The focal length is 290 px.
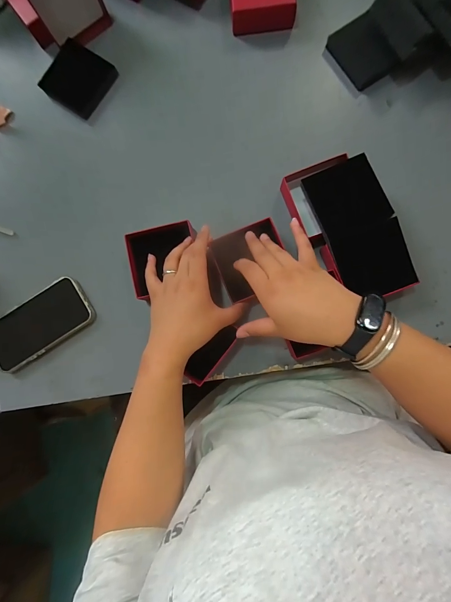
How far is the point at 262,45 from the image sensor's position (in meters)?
0.43

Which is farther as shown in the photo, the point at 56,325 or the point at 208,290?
the point at 56,325

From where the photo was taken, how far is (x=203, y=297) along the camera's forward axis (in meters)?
0.33

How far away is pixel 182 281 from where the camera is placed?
33.8 cm

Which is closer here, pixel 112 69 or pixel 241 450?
pixel 241 450

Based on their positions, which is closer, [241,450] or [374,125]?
[241,450]

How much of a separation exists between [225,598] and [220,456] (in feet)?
0.47

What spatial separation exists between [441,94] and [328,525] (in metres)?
0.53

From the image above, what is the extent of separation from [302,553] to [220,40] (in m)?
0.60

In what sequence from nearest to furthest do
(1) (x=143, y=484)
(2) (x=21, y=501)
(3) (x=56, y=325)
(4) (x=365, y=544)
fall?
(4) (x=365, y=544) < (1) (x=143, y=484) < (3) (x=56, y=325) < (2) (x=21, y=501)

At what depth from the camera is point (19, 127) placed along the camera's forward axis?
45.0 cm

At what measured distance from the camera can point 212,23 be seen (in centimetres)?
42.5

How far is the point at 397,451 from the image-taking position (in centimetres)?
23.0

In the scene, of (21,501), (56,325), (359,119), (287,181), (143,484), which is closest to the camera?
(143,484)

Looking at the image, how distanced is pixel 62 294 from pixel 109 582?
0.36 m

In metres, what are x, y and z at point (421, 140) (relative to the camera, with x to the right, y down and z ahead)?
(0.265, -0.218, 0.395)

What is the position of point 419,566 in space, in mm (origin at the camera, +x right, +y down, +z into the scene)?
(108, 148, 163)

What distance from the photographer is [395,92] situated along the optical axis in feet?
1.33

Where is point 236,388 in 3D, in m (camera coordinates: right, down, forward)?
(0.017, 0.137, 0.458)

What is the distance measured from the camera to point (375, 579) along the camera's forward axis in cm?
16.8

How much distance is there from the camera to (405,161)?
15.62 inches

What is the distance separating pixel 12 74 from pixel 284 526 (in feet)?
2.18

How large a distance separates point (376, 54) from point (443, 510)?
19.62 inches
